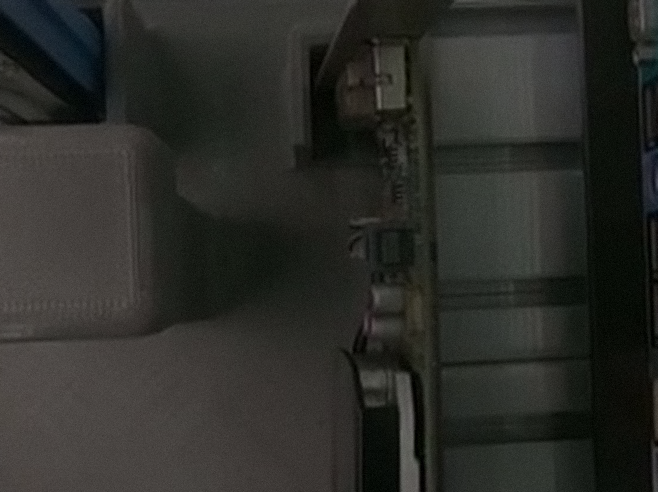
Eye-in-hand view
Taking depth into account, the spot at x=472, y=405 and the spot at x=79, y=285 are seventeen centimetres apart.
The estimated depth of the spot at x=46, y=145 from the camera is thirteen centimetres.
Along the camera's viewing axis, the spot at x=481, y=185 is twenty-seven centimetres out.
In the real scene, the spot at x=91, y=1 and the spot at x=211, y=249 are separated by seven centimetres, point to point.
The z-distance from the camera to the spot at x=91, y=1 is twenty-three centimetres.
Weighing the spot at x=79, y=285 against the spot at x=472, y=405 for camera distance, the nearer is the spot at x=79, y=285.
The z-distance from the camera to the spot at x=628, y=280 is twenty-five centimetres.
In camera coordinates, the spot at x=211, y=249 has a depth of twenty-seven centimetres.
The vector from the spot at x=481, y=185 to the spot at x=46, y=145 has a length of seventeen centimetres.
